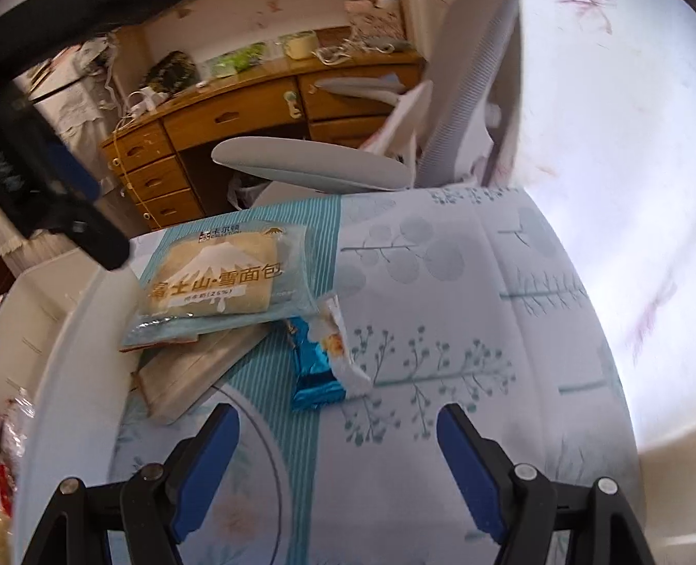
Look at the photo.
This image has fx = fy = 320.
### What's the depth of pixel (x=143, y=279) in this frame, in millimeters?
305 millimeters

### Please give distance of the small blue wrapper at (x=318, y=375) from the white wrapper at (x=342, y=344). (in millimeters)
25 millimeters

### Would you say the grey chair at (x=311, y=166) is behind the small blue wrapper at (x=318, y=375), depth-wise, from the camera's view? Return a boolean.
true

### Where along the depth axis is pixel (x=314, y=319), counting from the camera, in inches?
8.1 inches

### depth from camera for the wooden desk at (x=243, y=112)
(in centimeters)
83.3 centimeters

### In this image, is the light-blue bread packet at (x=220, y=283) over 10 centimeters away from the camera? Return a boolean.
true

